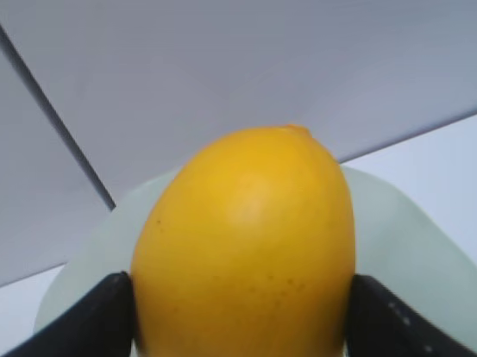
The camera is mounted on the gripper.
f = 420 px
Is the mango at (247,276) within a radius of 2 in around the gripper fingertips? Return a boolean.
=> True
